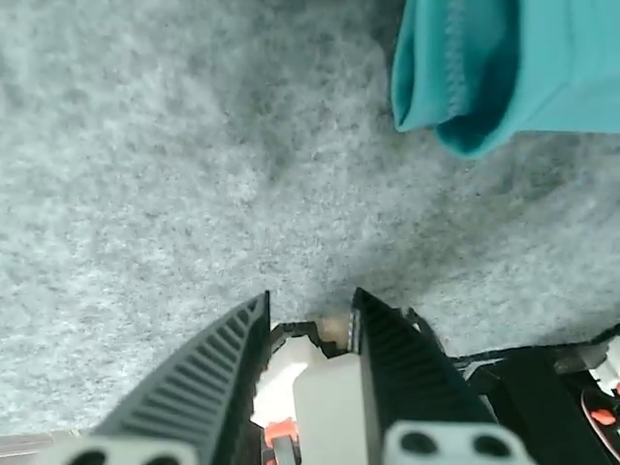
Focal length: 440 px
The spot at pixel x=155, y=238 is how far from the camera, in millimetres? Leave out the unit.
147

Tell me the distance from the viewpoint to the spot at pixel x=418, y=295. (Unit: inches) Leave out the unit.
7.9

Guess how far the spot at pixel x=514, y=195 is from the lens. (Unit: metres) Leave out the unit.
0.163

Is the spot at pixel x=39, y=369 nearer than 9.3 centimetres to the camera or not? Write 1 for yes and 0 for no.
0

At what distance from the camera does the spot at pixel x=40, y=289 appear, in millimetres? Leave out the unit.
154

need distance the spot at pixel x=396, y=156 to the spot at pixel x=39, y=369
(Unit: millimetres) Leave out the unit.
174

